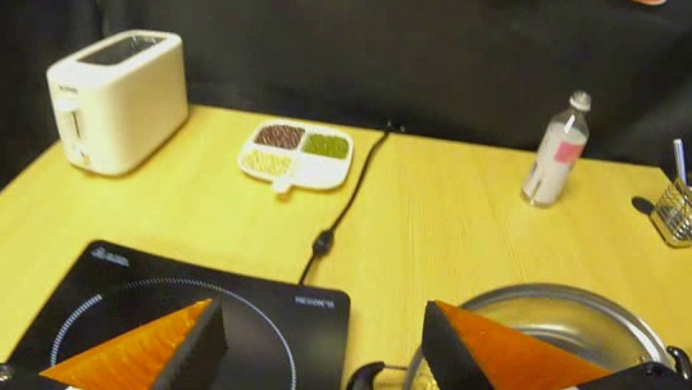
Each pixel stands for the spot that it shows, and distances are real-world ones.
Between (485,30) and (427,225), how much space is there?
0.33 metres

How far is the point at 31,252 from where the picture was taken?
0.38 meters

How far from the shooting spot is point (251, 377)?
27.6 cm

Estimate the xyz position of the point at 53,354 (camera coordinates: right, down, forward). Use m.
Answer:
(-0.227, 0.159, 0.246)

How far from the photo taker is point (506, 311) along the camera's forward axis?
33.8cm

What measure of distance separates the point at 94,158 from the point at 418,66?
49.8 centimetres

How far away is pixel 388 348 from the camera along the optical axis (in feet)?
1.18

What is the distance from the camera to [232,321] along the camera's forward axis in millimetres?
315

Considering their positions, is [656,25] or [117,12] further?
[117,12]

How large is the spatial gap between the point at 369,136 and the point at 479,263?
32.5 centimetres

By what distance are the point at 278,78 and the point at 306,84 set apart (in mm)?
49

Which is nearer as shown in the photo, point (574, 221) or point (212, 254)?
point (212, 254)

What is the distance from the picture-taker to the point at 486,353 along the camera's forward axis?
0.11m

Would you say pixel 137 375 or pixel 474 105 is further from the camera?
pixel 474 105

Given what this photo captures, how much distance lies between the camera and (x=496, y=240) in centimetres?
50.8

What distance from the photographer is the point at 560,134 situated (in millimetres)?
504

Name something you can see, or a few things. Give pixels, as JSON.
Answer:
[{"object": "cooktop", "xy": [222, 379]}]

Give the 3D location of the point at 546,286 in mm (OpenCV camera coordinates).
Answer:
(183, 102, 340)
